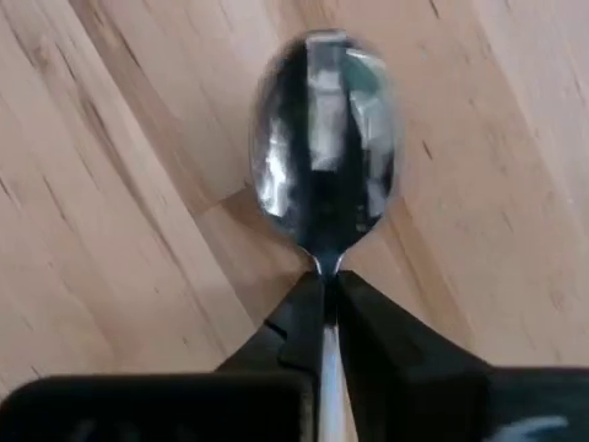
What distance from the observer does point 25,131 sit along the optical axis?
0.11 m

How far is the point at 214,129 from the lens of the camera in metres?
0.10

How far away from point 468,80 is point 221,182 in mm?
65

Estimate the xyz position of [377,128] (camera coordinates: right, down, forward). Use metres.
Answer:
(0.019, -0.022, 0.093)

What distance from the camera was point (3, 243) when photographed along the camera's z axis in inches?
4.47

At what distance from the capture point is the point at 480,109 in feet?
0.31

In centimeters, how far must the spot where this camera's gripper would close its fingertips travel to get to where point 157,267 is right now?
4.9

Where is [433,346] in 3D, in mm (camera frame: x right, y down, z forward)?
(23, 21, 65)

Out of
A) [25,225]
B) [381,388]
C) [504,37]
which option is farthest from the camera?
[25,225]

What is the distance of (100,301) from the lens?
0.11 meters

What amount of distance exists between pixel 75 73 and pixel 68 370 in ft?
0.28

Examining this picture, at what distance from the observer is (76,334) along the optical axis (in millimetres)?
117

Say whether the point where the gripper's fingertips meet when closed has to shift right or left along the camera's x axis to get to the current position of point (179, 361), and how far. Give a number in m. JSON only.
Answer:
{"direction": "left", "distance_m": 0.044}

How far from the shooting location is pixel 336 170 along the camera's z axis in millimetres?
94

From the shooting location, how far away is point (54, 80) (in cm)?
10.2

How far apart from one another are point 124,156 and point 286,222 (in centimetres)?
4.7

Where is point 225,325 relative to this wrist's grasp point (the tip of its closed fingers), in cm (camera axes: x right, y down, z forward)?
(-3.0, 1.1, 0.3)

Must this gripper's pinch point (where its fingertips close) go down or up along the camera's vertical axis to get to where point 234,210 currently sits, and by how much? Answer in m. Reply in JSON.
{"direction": "up", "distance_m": 0.021}

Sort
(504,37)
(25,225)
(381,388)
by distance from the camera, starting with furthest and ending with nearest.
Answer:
(25,225) > (504,37) > (381,388)

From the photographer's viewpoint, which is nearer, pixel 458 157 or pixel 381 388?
pixel 381 388

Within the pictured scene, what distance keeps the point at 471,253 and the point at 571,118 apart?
0.04 metres

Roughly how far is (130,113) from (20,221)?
0.05 m

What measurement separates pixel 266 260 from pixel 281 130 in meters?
0.04

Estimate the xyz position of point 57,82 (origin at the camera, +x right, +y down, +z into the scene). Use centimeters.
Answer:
(-6.2, -3.6, 10.2)

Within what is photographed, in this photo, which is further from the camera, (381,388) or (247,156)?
(247,156)

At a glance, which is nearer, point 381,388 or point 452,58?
point 381,388

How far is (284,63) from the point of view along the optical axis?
9.2 cm
